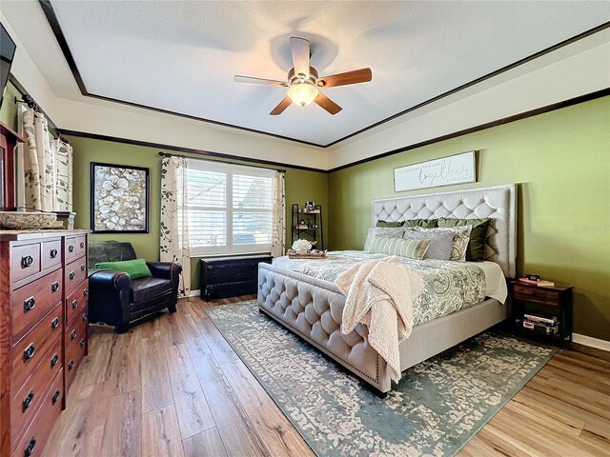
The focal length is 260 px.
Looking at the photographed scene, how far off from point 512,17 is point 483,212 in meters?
1.97

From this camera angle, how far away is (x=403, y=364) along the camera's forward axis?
6.24 ft

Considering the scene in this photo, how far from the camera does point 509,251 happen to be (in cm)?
298

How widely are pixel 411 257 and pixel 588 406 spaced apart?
1.65m

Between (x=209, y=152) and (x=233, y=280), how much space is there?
88.1 inches

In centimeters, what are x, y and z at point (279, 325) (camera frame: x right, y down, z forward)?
(-30, 115, 307)

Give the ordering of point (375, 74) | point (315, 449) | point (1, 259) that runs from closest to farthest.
point (1, 259) → point (315, 449) → point (375, 74)

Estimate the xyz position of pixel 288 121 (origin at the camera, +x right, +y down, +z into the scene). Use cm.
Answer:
(-27, -173, 416)

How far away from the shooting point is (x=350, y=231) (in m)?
5.36

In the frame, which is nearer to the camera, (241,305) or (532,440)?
(532,440)

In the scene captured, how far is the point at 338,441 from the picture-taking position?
4.67 ft

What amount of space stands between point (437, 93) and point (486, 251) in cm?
207

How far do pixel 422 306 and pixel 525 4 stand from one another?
94.0 inches

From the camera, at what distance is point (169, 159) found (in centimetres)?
408

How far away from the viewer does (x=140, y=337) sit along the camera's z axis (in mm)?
2746

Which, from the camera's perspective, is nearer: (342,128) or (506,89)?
(506,89)

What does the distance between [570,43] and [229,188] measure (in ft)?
15.1

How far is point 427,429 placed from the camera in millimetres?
1502

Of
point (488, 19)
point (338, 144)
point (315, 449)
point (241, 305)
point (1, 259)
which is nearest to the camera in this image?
point (1, 259)

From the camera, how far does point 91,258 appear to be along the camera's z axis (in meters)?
3.35

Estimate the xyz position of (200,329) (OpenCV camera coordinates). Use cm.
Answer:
(-121, 117, 297)

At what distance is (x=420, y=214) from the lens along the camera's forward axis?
12.8ft
